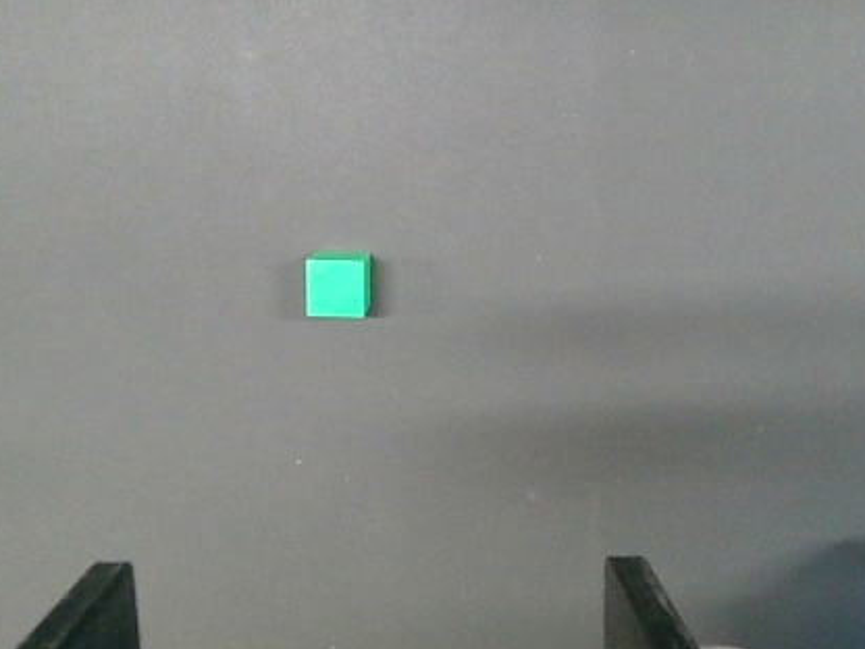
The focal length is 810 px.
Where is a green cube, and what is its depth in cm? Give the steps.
Position in the image: (337, 273)
Edges: (338, 252), (338, 317)
Size in the image = 317 - 252 = 65 px
True size ≈ 3.9 cm
Depth = focal length · true size / size in the image = 810 · 3.9 / 65 = 48.6 cm
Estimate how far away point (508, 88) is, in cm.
49.1
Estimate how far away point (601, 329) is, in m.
0.518
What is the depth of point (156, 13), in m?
0.490
